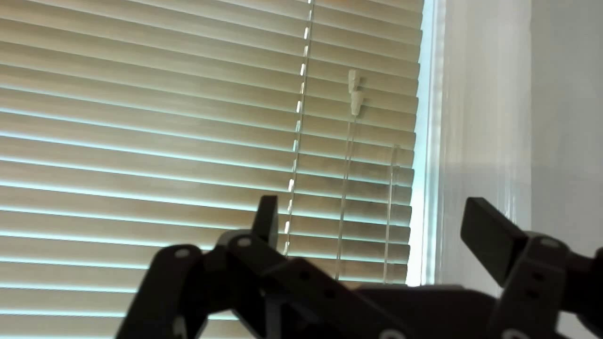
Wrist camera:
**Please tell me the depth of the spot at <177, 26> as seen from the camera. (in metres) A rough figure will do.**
Estimated at 0.31 m.

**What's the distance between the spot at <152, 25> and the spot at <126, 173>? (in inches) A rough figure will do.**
Roughly 5 in in a straight line.

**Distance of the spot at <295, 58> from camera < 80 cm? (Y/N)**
Y

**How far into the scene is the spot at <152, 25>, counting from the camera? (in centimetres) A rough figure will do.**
31 cm or so.

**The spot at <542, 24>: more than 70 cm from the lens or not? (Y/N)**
N

